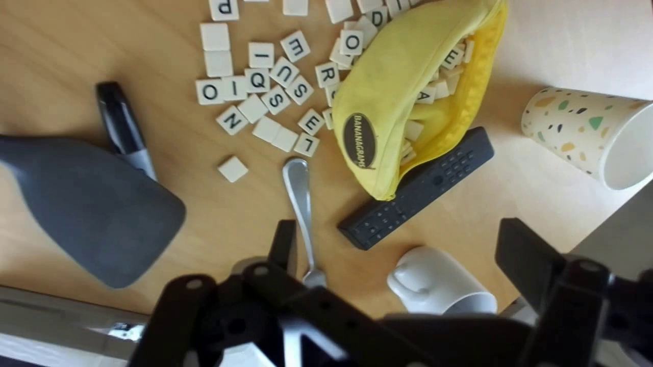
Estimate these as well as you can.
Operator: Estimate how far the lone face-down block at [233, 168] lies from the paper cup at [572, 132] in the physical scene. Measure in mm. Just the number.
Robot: 316
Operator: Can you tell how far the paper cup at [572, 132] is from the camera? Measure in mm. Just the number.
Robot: 355
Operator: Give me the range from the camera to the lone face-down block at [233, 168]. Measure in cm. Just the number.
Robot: 32.4
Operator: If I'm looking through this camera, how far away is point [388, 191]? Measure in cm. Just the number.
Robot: 35.1
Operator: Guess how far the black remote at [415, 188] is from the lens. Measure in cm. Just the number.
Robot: 37.9
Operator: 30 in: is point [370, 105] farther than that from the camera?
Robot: no
